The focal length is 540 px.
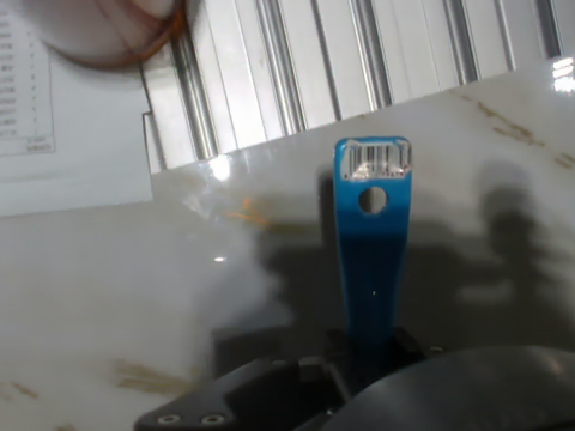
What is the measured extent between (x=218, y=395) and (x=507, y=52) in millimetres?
237

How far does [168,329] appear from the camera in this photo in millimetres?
266

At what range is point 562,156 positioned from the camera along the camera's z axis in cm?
27.9

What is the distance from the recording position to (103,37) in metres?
0.22

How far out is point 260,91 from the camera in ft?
0.87

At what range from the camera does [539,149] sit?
278 mm

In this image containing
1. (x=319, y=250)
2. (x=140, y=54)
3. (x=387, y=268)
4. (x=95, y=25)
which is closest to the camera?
(x=387, y=268)

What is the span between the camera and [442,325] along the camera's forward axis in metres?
0.28

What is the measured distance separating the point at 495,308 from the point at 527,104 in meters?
0.10

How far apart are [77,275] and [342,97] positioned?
0.513ft

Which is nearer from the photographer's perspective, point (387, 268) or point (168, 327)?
point (387, 268)

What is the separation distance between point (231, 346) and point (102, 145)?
0.383 ft

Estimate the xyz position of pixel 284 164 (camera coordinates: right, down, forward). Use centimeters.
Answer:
(-0.1, -2.5, 26.8)

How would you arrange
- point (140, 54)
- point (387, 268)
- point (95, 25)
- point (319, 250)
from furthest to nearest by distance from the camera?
1. point (319, 250)
2. point (140, 54)
3. point (95, 25)
4. point (387, 268)

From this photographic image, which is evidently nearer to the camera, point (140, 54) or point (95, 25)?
point (95, 25)

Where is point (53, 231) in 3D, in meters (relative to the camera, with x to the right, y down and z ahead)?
(-0.113, 0.008, 0.259)

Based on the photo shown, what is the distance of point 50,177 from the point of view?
25.7 cm

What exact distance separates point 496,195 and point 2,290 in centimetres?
24.7

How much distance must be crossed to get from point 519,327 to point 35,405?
245 millimetres

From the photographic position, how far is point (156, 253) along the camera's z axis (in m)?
0.26

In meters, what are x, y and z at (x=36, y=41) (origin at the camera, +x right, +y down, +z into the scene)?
(-0.119, -0.082, 0.255)

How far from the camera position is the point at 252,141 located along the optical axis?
10.50 inches

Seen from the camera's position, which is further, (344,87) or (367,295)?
(344,87)
